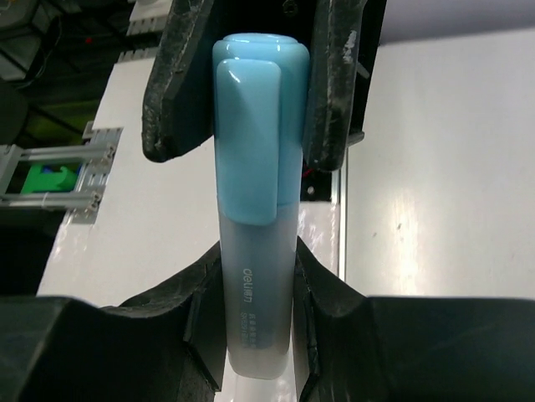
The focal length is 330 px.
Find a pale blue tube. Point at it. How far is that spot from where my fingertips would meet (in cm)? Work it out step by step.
Where the fingertips would meet: at (261, 240), depth: about 14.9 cm
Pale blue tube: at (261, 70), depth: about 7.5 cm
Ahead = object depth - fingertip depth = 7.5 - 14.9 = -7.4 cm
Right of the fingertips: about 0.3 cm
Down from the fingertips: about -4.8 cm
Distance = sqrt(ahead^2 + right^2 + down^2) = sqrt((-7.4)^2 + 0.3^2 + (-4.8)^2) = 8.8 cm
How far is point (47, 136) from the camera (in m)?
2.019
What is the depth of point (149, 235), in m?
0.642
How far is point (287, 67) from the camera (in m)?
0.076
